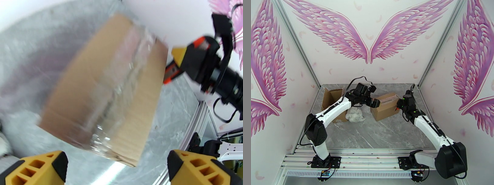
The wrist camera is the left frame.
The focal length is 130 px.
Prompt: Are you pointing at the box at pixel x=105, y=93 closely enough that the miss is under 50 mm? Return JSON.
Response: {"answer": true}

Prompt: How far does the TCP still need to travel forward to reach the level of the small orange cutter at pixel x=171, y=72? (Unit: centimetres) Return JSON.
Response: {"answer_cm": 16.2}

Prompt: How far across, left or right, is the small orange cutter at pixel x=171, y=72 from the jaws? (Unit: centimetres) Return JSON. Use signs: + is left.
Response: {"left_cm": -9.9}

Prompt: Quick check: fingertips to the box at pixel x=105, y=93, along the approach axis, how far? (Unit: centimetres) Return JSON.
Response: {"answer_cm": 8.1}

